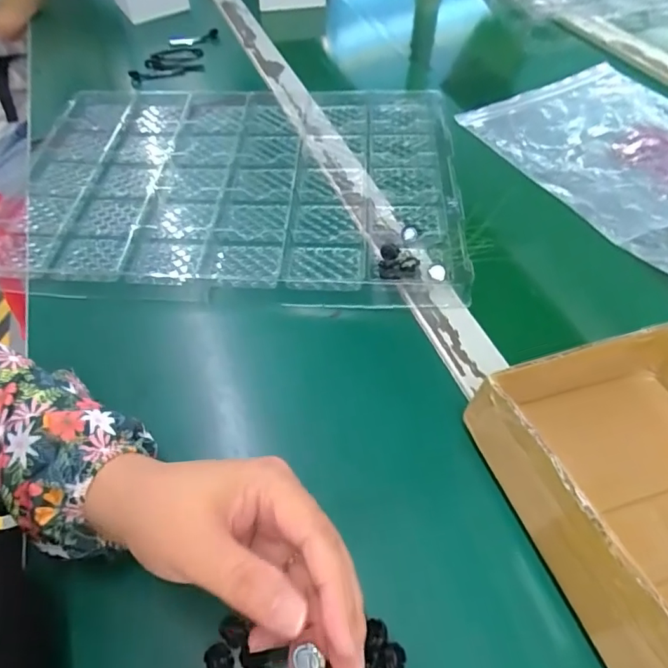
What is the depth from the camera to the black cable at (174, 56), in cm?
70.4
